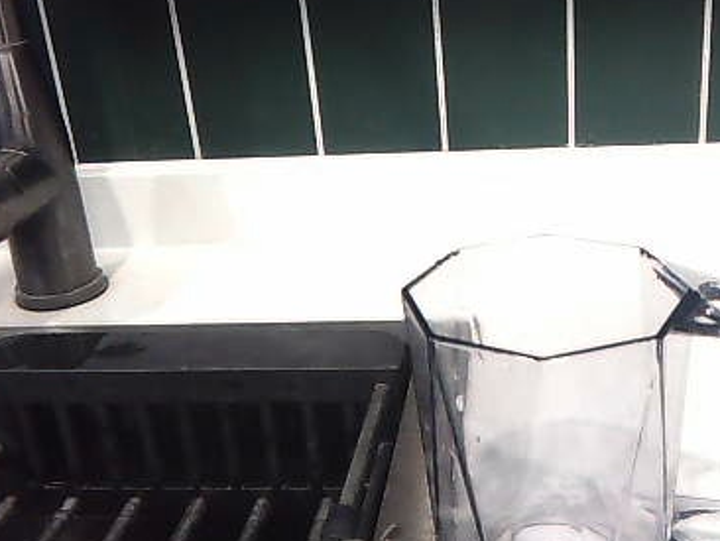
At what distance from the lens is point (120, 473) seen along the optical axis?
46.1 centimetres

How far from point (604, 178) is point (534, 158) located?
44mm

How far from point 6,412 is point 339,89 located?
0.819 feet

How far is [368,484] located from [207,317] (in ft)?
0.57

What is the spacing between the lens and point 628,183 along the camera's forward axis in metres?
0.52

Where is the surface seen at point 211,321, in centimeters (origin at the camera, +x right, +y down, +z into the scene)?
(-7.7, 2.7, 48.4)

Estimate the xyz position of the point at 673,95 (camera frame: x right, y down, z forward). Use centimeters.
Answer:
(18.3, -10.3, 50.5)

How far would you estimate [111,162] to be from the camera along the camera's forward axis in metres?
0.58

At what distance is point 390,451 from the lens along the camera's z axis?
0.36 metres

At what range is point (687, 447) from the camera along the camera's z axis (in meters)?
0.34

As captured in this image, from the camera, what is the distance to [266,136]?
560mm

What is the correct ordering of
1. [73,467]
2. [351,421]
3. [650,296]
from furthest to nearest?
[73,467] > [351,421] > [650,296]

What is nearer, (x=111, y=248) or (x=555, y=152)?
(x=555, y=152)

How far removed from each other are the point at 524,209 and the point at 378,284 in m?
0.10

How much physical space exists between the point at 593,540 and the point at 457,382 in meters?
0.06

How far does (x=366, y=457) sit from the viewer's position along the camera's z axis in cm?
36.2

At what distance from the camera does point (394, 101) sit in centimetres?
53.7

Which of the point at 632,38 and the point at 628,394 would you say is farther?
the point at 632,38

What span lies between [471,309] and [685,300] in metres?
0.07

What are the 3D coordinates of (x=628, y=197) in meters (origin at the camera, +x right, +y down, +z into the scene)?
(0.160, -0.043, 0.521)

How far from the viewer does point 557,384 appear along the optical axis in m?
0.23

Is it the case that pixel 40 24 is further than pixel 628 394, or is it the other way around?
pixel 40 24

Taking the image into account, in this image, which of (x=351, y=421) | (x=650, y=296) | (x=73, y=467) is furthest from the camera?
(x=73, y=467)
